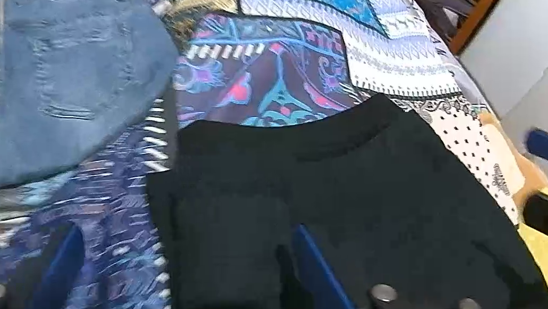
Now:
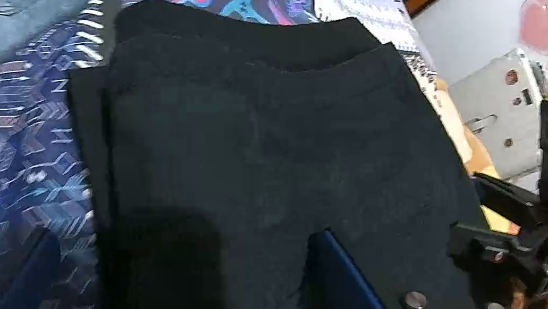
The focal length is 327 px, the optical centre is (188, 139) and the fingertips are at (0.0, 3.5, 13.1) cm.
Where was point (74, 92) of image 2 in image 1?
[150, 191]
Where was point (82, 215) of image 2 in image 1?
[155, 276]
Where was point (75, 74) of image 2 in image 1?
[149, 177]
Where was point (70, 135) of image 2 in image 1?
[145, 218]
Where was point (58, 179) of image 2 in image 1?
[137, 251]
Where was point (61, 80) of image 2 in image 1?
[136, 177]
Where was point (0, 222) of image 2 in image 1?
[92, 283]
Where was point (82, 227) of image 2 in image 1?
[155, 285]
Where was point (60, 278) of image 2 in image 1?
out of view
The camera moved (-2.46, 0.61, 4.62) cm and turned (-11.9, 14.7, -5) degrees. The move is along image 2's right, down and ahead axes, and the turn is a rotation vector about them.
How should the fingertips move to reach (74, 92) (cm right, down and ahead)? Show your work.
Match in image 1: (150, 191)
Lens distortion: too large to triangulate
Estimated depth ≈ 13.4 cm
Right of the camera ≈ -4.9 cm
Down from the camera ≈ -2.0 cm
From the fingertips = (right, down, depth) − fingertips = (-4.9, -2.0, 13.4) − (0.0, 3.5, 13.1) = (-4.9, -5.5, 0.3) cm
Would closing now pinch that exact spot? no
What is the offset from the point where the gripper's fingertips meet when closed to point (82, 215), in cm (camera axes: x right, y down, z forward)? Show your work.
Match in image 1: (155, 276)
Lens distortion: too large to triangulate
Estimated depth ≈ 12.5 cm
Right of the camera ≈ -4.3 cm
Down from the camera ≈ 3.1 cm
From the fingertips = (right, down, depth) − fingertips = (-4.3, 3.1, 12.5) − (0.0, 3.5, 13.1) = (-4.3, -0.4, -0.6) cm
Would closing now pinch that exact spot? maybe
